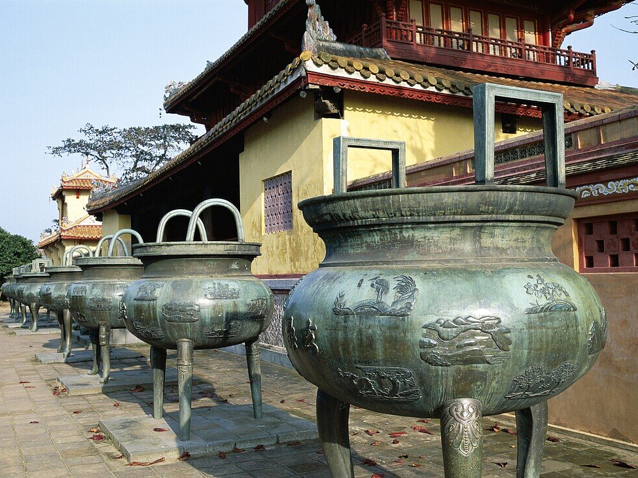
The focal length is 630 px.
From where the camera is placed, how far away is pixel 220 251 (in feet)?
17.0

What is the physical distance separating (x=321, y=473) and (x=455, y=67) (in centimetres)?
706

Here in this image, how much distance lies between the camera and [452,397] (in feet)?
6.68

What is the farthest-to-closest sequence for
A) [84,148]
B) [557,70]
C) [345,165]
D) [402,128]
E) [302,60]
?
[84,148], [557,70], [402,128], [302,60], [345,165]

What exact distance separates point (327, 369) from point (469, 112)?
7.64 meters

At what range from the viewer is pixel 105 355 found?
763 cm

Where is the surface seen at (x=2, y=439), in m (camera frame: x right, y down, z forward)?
(-2.76, 1.75, 5.47)

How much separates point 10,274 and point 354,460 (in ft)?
128

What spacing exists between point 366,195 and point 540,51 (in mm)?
9291

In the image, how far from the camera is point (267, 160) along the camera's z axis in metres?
9.69

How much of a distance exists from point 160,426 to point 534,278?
405 centimetres

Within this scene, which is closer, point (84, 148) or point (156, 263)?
point (156, 263)

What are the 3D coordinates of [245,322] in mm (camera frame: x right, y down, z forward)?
(-605, 680, 5142)

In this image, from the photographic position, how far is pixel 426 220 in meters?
2.14

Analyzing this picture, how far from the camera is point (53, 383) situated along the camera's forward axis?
27.7ft

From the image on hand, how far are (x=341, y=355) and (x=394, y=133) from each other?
21.8ft

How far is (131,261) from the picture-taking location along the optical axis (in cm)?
731

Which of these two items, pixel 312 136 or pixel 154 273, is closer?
pixel 154 273

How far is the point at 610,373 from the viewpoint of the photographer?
15.3 feet

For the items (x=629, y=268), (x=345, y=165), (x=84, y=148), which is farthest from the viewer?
(x=84, y=148)

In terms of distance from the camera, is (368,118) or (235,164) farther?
(235,164)

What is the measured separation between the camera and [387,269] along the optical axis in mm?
2155

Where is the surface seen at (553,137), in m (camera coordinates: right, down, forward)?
(0.91, -0.40, 2.45)
